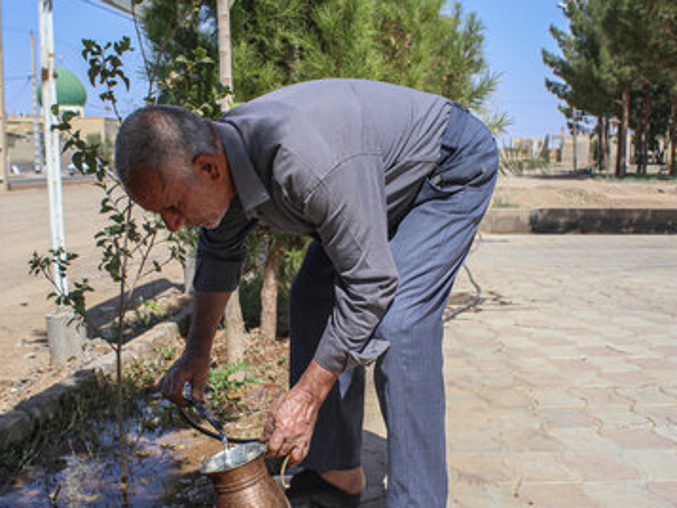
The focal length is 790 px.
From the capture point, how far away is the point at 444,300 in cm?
242

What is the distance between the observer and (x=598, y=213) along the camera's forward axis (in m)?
14.4

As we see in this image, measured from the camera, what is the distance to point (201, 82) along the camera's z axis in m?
3.91

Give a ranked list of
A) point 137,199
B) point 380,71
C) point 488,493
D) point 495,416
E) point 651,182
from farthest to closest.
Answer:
point 651,182
point 380,71
point 495,416
point 488,493
point 137,199

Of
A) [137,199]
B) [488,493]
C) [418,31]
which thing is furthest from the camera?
[418,31]

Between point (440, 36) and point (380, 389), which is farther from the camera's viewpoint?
point (440, 36)

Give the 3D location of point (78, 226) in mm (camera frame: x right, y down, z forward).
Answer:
(-4783, -491, 14831)

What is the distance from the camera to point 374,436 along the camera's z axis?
11.6ft

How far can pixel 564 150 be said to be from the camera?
73.0 meters

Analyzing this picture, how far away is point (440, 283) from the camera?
7.82 feet

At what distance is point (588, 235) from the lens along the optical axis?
13637 millimetres

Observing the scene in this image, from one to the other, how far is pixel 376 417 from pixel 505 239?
31.7 ft

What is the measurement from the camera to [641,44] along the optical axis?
13.4 metres

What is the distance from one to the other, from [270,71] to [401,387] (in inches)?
120

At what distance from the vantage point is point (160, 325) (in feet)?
18.1

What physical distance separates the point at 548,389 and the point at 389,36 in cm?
368

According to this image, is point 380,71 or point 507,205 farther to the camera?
point 507,205

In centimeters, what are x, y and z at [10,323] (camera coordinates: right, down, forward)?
(-274, 58, 669)

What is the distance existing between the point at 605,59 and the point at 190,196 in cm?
3302

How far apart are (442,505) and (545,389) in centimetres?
195

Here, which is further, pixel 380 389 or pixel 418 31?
pixel 418 31

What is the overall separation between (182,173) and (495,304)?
513 centimetres

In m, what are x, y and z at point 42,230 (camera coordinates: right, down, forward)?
(-5.12, -0.40, 13.95)
